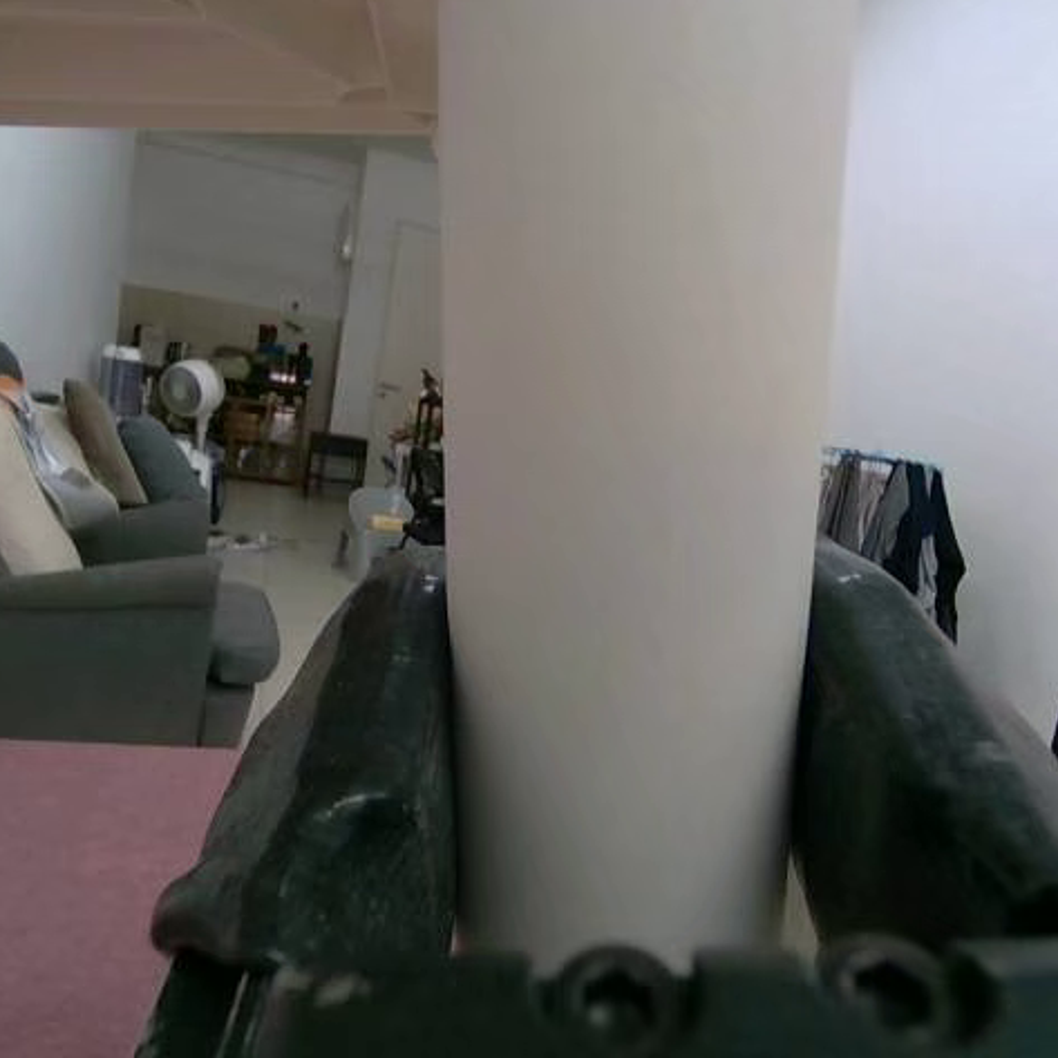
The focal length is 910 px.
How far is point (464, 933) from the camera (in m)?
0.08
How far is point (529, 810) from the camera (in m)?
0.07
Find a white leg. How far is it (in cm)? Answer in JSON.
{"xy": [645, 135], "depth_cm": 5.9}
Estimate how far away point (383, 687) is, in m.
0.07
